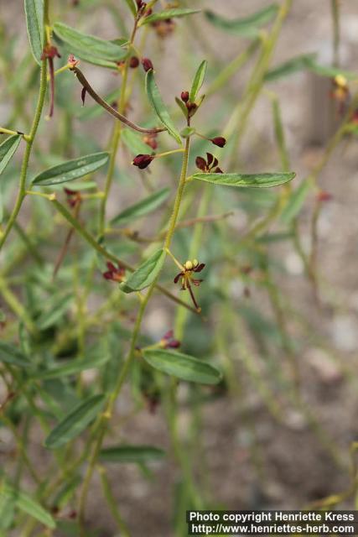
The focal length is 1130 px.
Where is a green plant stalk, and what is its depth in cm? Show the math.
Location: (132, 349)
Edge pixels: (81, 534), (189, 138)
Size in the image = sqrt((189 - 81)^2 + (534 - 138)^2) = 410 px
Actual size: about 14.8 cm
Depth = focal length * actual size / size in the image = 1130 * 14.8 / 410 = 40.8 cm
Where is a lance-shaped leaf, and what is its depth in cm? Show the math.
Location: (246, 179)
Edge pixels: (188, 179), (292, 179)
Size in the image = 292 - 188 = 104 px
Actual size: about 3.1 cm
Depth = focal length * actual size / size in the image = 1130 * 3.1 / 104 = 33.7 cm
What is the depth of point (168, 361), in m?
0.393
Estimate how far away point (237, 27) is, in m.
0.506
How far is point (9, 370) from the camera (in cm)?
41.2
